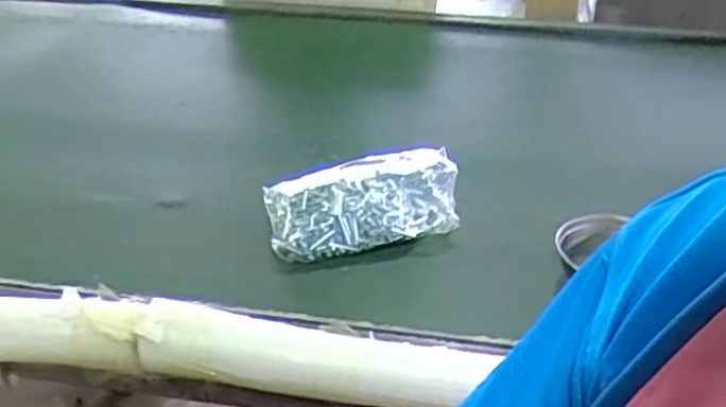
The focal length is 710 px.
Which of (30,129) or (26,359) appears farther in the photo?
(30,129)

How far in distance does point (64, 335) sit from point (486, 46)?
3.186 feet

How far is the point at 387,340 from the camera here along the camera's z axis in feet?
2.623

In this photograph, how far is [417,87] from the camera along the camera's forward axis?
56.73 inches

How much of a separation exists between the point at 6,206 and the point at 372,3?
1077 mm

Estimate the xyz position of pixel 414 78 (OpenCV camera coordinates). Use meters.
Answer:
(0.108, -0.261, 1.492)

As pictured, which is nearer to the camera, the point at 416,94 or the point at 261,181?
the point at 261,181

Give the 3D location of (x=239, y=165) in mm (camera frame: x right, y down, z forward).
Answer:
(-204, -62, 1177)

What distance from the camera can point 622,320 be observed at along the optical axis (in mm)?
251

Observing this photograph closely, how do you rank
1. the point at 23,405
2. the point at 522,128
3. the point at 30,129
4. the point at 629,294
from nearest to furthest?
1. the point at 629,294
2. the point at 30,129
3. the point at 522,128
4. the point at 23,405

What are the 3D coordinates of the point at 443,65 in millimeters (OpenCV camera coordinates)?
(158, -273, 1405)

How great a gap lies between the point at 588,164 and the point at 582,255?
0.451 metres

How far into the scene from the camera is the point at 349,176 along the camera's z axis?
1.003 metres

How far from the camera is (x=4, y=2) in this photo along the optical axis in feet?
5.559

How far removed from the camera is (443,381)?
76.3 cm

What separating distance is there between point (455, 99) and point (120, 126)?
63.1cm

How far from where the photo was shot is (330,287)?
2.962 ft

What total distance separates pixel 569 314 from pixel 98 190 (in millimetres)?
927

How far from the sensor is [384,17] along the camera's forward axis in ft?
5.562

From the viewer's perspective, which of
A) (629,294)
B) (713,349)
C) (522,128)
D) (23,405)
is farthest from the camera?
(23,405)

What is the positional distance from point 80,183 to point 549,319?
930 mm

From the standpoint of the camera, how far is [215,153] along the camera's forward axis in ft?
3.961

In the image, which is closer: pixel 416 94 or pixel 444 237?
pixel 444 237
